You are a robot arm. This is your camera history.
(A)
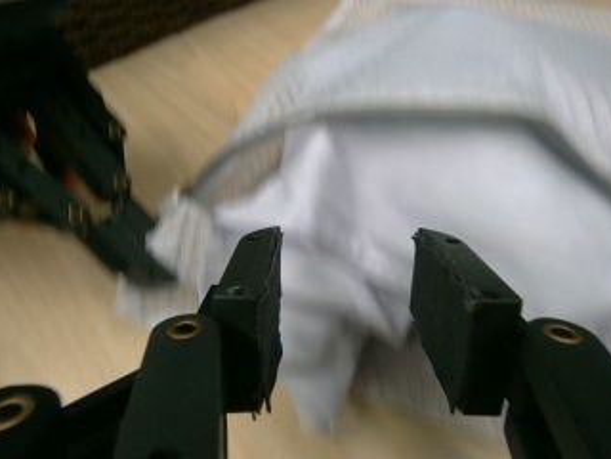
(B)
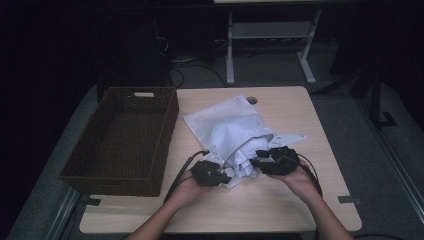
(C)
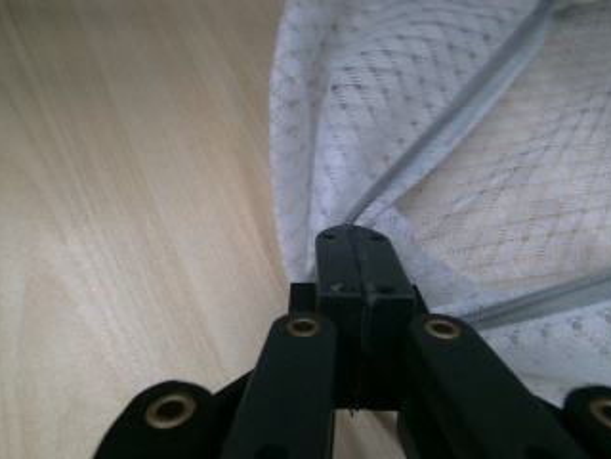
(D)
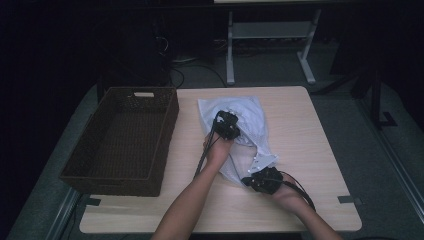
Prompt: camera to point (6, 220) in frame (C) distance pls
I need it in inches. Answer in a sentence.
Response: The estimated depth of point (6, 220) in frame (C) from the camera is 5 inches.

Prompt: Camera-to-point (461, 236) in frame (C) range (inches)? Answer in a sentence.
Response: Point (461, 236) in frame (C) is at a depth of 4 inches.

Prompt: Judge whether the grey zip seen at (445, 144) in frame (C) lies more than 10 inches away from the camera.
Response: nope

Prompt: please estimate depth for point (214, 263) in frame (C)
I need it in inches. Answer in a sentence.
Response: The depth of point (214, 263) in frame (C) is 5 inches.

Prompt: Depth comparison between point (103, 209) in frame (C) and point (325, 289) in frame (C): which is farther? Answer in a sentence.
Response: Out of point (103, 209) in frame (C) and point (325, 289) in frame (C), the one further from the camera is point (103, 209) in frame (C).

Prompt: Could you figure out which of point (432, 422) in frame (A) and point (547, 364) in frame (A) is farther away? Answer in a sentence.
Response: Comparing point (432, 422) in frame (A) with point (547, 364) in frame (A), the object at greater depth is point (432, 422) in frame (A).

